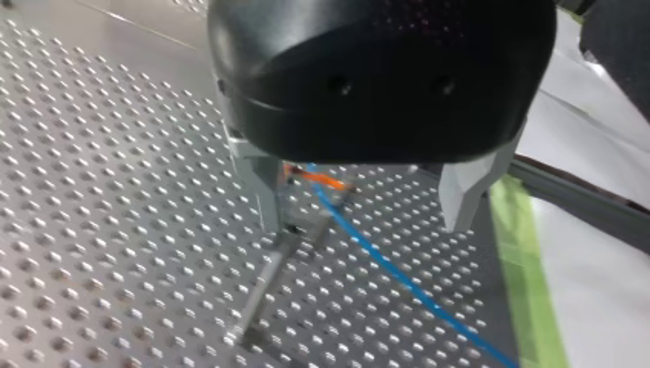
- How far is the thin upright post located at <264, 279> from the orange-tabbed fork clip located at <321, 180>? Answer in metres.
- 0.182 m
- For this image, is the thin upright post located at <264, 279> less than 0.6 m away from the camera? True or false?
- true
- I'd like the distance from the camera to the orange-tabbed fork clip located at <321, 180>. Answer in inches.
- 17.0 in
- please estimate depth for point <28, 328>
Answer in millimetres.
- 271 mm
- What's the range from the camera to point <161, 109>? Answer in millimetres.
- 419 mm
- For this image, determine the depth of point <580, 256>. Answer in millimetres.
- 502 mm
